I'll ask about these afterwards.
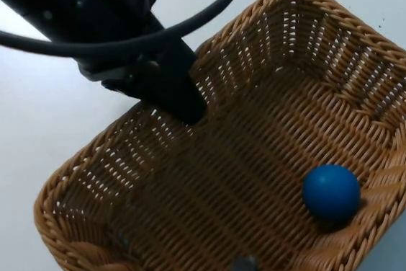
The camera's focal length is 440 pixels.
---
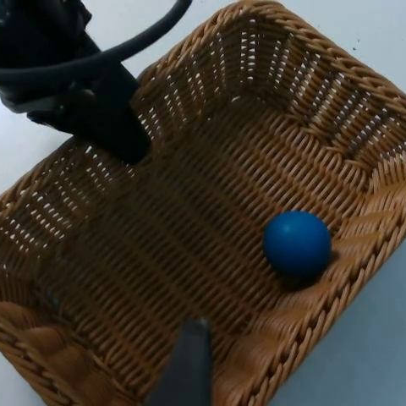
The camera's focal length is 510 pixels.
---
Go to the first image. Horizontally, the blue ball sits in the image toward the right.
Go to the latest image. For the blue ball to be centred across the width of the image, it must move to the left.
